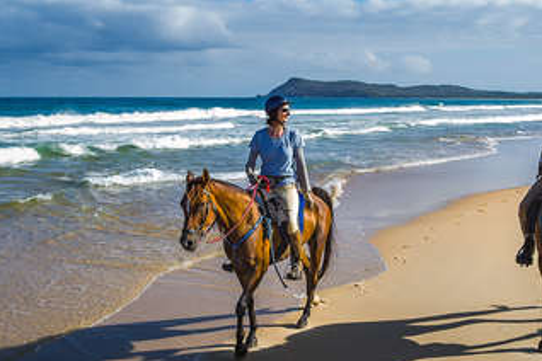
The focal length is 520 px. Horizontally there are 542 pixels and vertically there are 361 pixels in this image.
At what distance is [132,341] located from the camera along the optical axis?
5.69 metres

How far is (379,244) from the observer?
943cm

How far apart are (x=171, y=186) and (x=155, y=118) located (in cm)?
4069

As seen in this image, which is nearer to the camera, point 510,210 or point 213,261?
point 213,261

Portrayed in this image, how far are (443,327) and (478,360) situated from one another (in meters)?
0.81

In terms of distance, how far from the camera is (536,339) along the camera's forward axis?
17.7 ft

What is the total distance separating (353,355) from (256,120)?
50.0 meters

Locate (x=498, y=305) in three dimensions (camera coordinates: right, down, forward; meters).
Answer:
(2.82, 1.56, 6.37)

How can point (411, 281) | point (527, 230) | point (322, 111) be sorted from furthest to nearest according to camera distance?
point (322, 111)
point (411, 281)
point (527, 230)

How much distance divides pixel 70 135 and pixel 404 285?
32.6 m

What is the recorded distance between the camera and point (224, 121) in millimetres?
53841

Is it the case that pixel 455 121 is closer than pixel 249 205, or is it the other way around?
pixel 249 205

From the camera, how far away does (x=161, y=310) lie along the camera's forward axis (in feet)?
21.5

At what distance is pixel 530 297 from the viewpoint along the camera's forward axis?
258 inches

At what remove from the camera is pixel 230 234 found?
5252mm

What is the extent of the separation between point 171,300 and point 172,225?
4116 mm

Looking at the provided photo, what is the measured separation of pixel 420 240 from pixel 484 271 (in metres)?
1.87

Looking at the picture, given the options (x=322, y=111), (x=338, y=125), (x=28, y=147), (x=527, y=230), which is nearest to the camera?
(x=527, y=230)

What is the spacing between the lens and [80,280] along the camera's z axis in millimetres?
7566

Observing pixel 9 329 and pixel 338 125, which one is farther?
pixel 338 125

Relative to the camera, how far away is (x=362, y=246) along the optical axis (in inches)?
367

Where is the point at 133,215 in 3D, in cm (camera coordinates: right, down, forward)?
(-306, 80, 1170)

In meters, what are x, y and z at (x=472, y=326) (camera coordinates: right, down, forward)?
(2.30, 1.66, 5.83)
